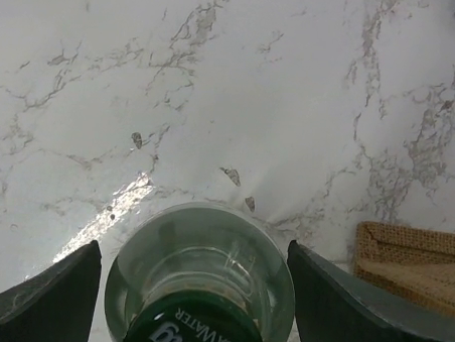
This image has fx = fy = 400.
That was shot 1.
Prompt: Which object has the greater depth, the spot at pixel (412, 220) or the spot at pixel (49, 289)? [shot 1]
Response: spot at pixel (412, 220)

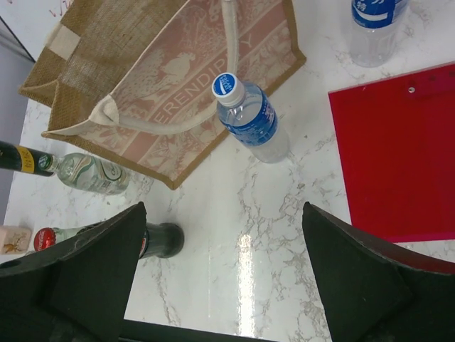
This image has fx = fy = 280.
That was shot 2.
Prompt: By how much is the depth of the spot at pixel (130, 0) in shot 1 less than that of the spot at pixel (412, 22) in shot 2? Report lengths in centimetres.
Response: 17.8

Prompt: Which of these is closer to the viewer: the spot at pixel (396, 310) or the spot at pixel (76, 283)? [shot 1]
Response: spot at pixel (396, 310)

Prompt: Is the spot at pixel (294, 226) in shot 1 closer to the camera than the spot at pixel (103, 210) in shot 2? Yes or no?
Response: Yes

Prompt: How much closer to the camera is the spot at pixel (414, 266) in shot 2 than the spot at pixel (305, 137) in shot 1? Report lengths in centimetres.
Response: 18.0

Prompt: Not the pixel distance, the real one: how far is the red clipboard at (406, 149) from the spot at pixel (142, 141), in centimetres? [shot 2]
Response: 38.7

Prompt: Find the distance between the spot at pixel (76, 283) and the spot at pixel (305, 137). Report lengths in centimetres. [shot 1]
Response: 17.0

